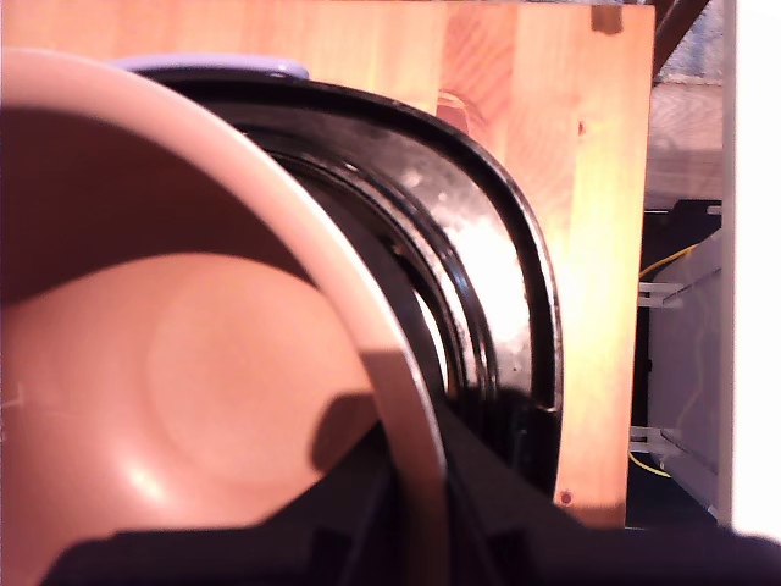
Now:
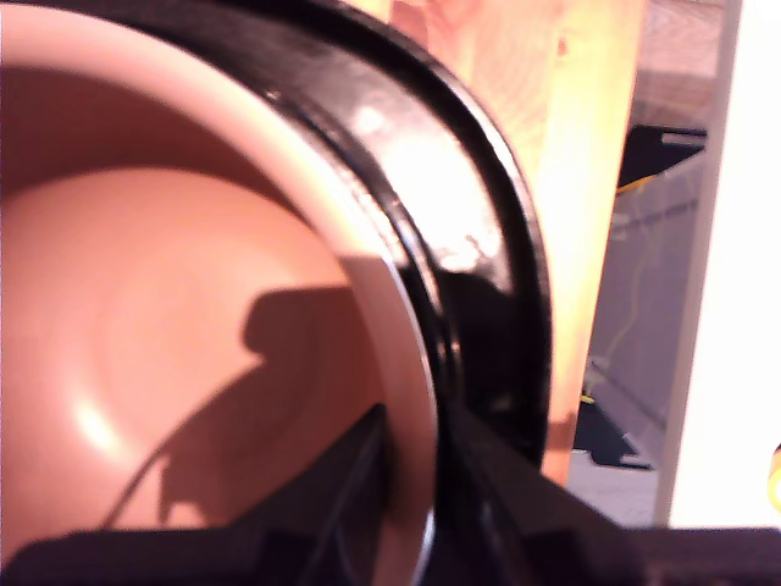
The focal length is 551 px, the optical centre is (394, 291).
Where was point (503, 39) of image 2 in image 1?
[530, 126]
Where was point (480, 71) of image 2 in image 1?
[511, 153]
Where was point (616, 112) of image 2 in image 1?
[635, 176]
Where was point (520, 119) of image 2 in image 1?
[549, 188]
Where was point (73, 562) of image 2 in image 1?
on the gripper
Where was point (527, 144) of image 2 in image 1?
[558, 208]
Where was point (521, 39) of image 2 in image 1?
[545, 125]
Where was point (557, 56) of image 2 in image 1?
[577, 135]
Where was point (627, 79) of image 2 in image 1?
[642, 150]
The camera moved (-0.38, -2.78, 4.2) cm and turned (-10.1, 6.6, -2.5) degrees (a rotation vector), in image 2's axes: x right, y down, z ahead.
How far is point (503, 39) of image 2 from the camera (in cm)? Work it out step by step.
Same point in image 1: (530, 126)
Lens distortion: small
Corrected for the turn = (530, 126) rotated by (10.1, -6.6, 2.5) degrees = (481, 24)
Shift in x = 481 - 503 = -22 px
Pixels from centre = 481 - 394 = 87 px
Depth = (focal length * move right - pixels from centre * move ahead) / shift = (551 * (-0.38) - 87 * 4.2) / (-22) = (-209.38 - 365.4) / (-22) = -574.78 / (-22) = 26.1 cm
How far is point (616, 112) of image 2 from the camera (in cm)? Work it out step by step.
Same point in image 1: (635, 176)
Lens distortion: small
Corrected for the turn = (635, 176) rotated by (10.1, -6.6, 2.5) degrees = (580, 87)
Shift in x = 580 - 616 = -36 px
Pixels from centre = 580 - 394 = 186 px
Depth = (focal length * move right - pixels from centre * move ahead) / shift = (551 * (-0.38) - 186 * 4.2) / (-36) = (-209.38 - 781.2) / (-36) = -990.58 / (-36) = 27.5 cm
